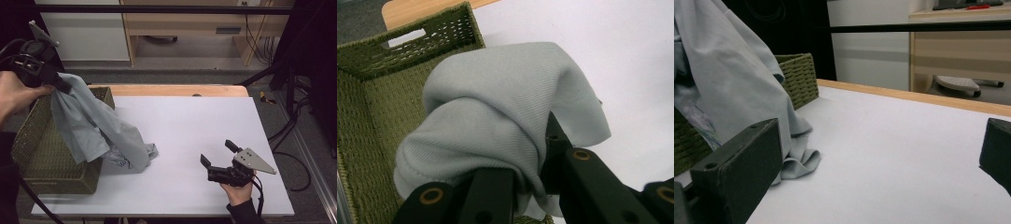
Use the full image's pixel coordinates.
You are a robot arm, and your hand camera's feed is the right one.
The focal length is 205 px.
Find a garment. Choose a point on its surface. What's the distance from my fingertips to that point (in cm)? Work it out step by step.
Where the fingertips would meet: pixel (878, 123), depth ≈ 11.2 cm
Garment: pixel (724, 79), depth ≈ 26.3 cm
Forward = object depth − fingertip depth = 26.3 − 11.2 = 15.1 cm
Right of the fingertips ≈ -18.8 cm
Down from the fingertips ≈ -4.8 cm
Distance = √(forward² + right² + down²) = √(15.1² + (-18.8)² + (-4.8)²) = 24.6 cm
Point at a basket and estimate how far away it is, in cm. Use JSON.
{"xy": [800, 79], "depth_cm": 50.2}
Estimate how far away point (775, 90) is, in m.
0.31
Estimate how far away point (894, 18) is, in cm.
147.7
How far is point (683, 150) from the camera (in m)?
0.33
